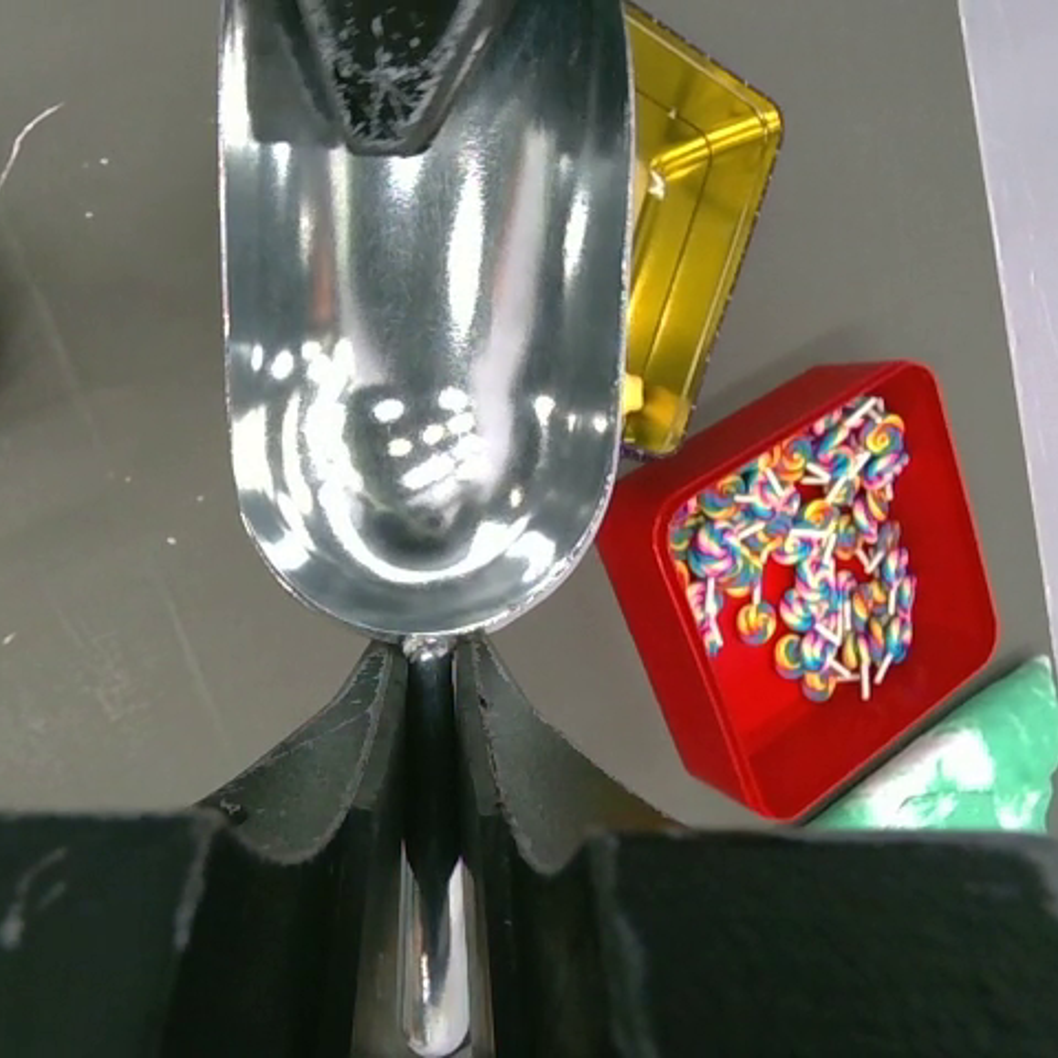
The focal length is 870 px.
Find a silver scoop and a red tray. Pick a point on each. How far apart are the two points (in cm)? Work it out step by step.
Silver scoop: pixel (426, 175), depth ≈ 13.0 cm
Red tray: pixel (779, 750), depth ≈ 48.4 cm
Offset across the image ≈ 25.5 cm
Depth offset = 48.4 - 13.0 = 35.4 cm
Straight-line distance = √(offset across the image² + depth offset²) = √(25.5² + 35.4²) = 43.6 cm
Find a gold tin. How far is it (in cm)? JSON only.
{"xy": [706, 126], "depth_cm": 40.8}
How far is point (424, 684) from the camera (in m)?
0.127
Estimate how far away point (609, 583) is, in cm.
44.3
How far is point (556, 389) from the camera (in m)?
0.134
